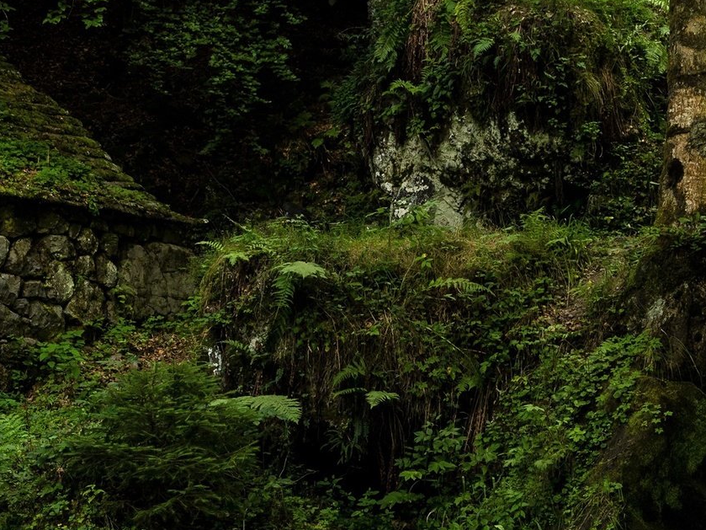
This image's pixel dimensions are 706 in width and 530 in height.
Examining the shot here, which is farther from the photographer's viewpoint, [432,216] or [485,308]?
[432,216]

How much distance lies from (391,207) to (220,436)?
5203 mm

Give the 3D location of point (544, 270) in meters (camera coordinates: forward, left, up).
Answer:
(8.30, -1.38, -0.05)

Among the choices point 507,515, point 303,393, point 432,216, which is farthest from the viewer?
point 432,216

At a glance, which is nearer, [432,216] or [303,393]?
[303,393]

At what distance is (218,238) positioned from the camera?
1316 centimetres

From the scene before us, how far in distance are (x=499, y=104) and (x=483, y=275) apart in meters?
3.29

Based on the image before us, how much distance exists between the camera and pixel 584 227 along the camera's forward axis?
9.46 m

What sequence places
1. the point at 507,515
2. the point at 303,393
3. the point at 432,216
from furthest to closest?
the point at 432,216 > the point at 303,393 > the point at 507,515

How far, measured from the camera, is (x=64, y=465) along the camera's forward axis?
6.63 meters

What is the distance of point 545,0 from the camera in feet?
36.7

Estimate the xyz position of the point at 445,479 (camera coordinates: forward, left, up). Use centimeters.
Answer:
(737, -60, -144)

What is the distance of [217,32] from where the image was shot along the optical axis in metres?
14.9

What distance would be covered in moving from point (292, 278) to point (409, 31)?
189 inches

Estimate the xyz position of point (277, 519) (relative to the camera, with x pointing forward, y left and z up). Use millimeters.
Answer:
(6829, 485, -1605)

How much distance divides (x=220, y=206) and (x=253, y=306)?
6.76 meters

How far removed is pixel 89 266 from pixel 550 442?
6723mm

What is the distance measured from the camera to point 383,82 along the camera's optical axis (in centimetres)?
1210

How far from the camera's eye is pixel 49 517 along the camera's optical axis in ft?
20.4

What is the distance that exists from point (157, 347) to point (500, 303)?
480cm

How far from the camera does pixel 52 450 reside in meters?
6.71

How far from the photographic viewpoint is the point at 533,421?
712cm
